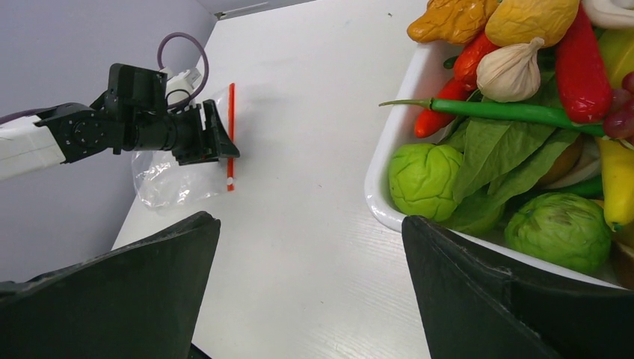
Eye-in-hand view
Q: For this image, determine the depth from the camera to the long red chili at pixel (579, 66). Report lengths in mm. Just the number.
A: 238
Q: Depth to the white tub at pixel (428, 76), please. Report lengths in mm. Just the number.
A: 321
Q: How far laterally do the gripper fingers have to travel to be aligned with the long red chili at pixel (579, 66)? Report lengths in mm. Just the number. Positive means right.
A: +200
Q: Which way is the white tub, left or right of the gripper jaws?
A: right
